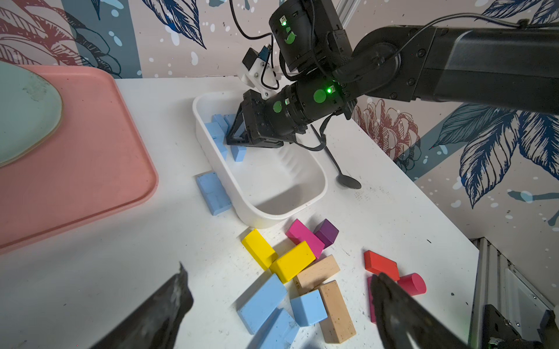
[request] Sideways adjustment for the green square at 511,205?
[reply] I'd need a view that shows the green square, and this one doesn't.
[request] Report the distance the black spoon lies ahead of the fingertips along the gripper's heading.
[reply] 12.5 inches ahead.
